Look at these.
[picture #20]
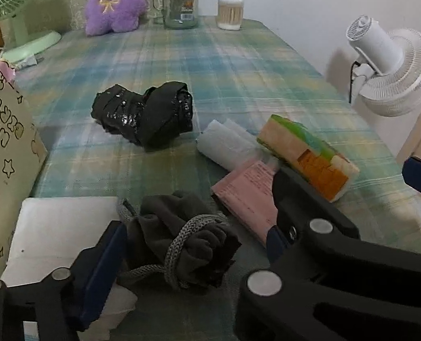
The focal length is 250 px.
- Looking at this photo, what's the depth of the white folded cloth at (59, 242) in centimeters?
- ~10.8cm.
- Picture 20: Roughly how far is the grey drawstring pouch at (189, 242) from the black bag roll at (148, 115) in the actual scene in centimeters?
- ~10.8cm.
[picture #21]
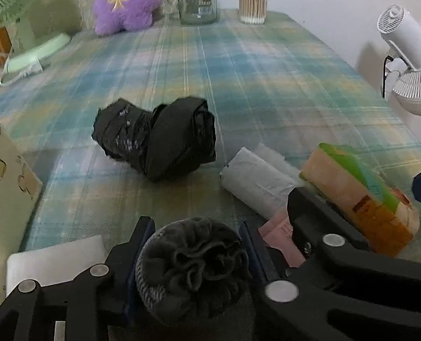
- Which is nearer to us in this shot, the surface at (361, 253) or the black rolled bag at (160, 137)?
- The surface at (361, 253).
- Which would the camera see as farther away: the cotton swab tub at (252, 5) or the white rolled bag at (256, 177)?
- The cotton swab tub.
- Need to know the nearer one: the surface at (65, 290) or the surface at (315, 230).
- The surface at (65, 290).
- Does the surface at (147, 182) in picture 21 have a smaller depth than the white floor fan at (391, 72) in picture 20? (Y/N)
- Y.
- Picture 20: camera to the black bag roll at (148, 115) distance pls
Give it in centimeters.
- ~17.8cm.
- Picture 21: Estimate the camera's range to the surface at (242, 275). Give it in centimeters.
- ~8.0cm.
